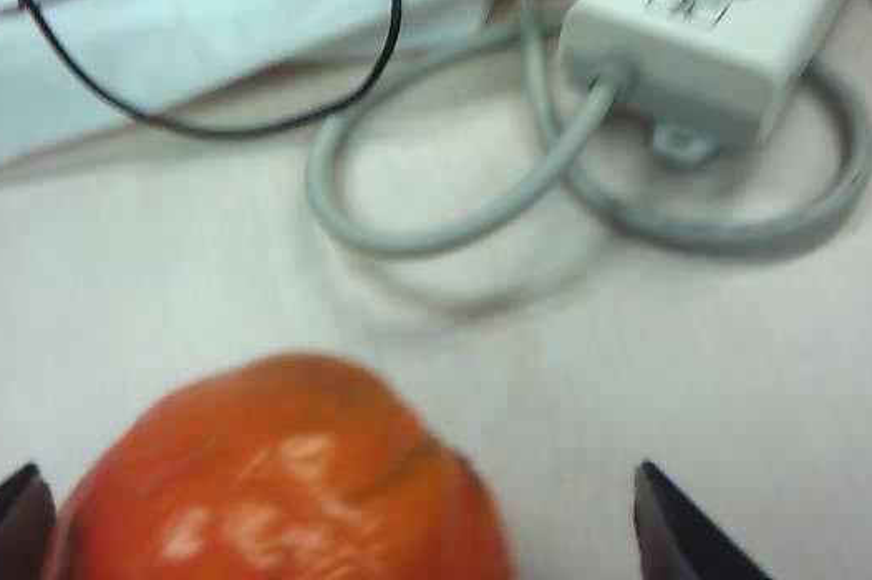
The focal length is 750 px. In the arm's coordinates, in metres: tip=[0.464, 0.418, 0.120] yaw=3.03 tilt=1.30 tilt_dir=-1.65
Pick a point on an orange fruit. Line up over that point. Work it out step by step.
Orange fruit: pixel (284, 471)
Spot straight below the gripper: (340, 473)
Error right in the image ≈ -0.002 m
Error up in the image ≈ -0.006 m
Image right, in the arm's axes = (cos(yaw), sin(yaw)) = (cos(3.03), sin(3.03)) = (-0.994, 0.111)
Image up, in the arm's axes = (-sin(yaw), cos(yaw)) = (-0.111, -0.994)
Move = error right · image right + error up · image up = -0.002 · (-0.994, 0.111) + (-0.006) · (-0.111, -0.994) = (0.003, 0.006) m
Target = tip + move = (0.464, 0.418) + (0.003, 0.006) = (0.467, 0.424) m
Length of the move = √(0.003² + 0.006²) = 0.007 m
Already lined up (within 0.02 m)? 0.007 < 0.02, so yes
